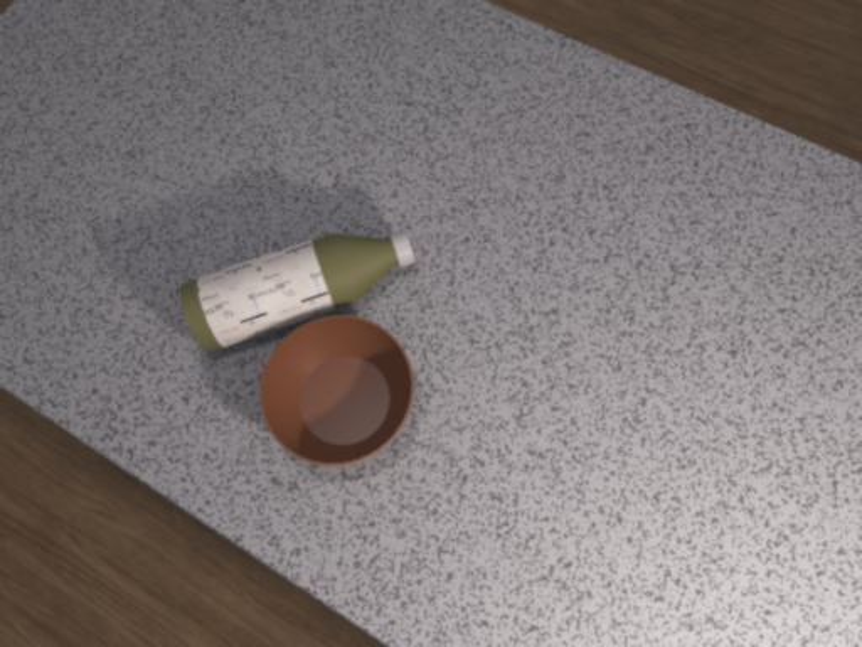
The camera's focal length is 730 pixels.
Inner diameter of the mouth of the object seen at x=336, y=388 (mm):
117
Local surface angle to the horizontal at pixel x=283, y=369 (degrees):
61
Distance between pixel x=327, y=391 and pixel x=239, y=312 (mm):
97
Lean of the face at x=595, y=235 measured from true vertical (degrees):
90
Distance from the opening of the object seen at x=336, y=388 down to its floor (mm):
37
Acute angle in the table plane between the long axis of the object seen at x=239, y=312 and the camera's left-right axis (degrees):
19
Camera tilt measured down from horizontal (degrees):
70
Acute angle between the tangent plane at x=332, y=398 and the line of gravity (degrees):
90
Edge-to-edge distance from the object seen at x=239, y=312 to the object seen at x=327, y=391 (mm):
14
